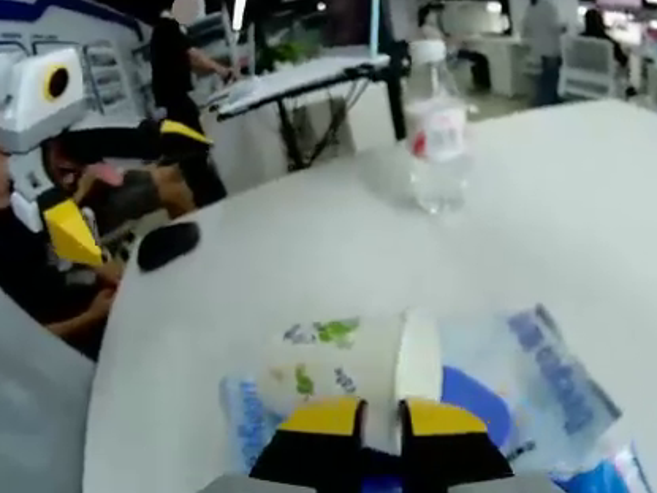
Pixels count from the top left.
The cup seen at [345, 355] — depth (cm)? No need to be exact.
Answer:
14
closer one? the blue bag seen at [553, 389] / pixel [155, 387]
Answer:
blue bag seen at [553, 389]
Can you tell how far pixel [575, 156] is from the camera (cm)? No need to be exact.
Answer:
38
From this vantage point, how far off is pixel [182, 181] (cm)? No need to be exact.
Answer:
164
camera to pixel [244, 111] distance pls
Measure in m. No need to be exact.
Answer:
0.45
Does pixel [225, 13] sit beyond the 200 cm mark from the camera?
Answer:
yes
